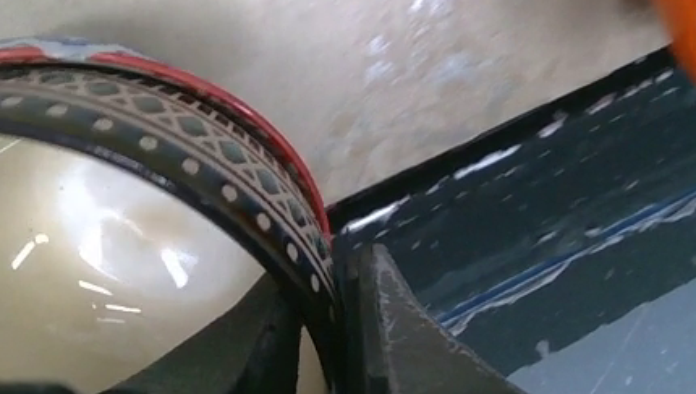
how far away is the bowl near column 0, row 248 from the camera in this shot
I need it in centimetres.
The bowl near column 0, row 248 is at a depth of 16.0 cm.
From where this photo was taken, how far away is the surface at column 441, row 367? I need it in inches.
The camera sees the surface at column 441, row 367 at a depth of 3.4 in.
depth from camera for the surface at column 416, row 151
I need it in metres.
Seen from the camera, the surface at column 416, row 151 lies at a depth of 0.229 m.
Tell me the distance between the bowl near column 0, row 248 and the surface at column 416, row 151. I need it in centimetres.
The estimated distance from the surface at column 416, row 151 to the bowl near column 0, row 248 is 12.5 cm.
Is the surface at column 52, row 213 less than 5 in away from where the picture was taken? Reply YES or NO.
NO
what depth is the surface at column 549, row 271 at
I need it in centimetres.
The distance between the lens and the surface at column 549, row 271 is 27.4 cm.
